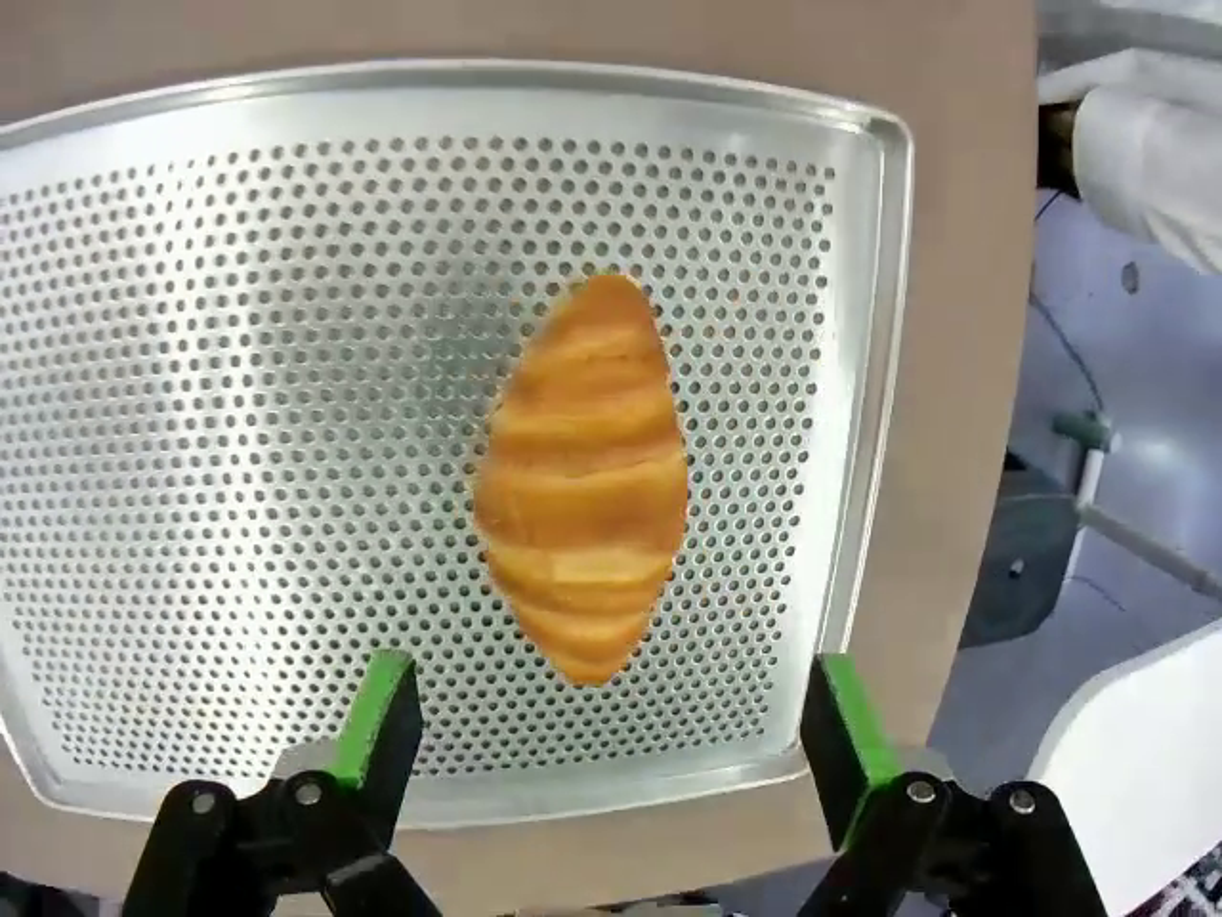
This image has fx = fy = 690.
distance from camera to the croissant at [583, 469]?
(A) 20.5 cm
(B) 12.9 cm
A

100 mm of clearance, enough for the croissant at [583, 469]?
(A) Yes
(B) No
A

